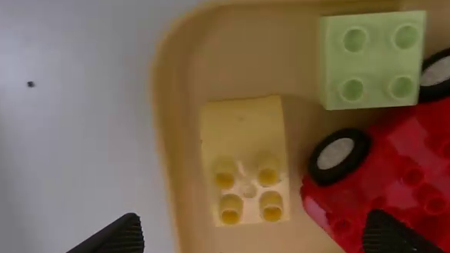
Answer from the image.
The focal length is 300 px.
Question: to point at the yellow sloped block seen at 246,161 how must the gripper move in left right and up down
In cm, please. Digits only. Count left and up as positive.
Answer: [0.3, 1.0]

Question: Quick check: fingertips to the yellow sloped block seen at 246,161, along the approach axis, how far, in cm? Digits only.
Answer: 2.3

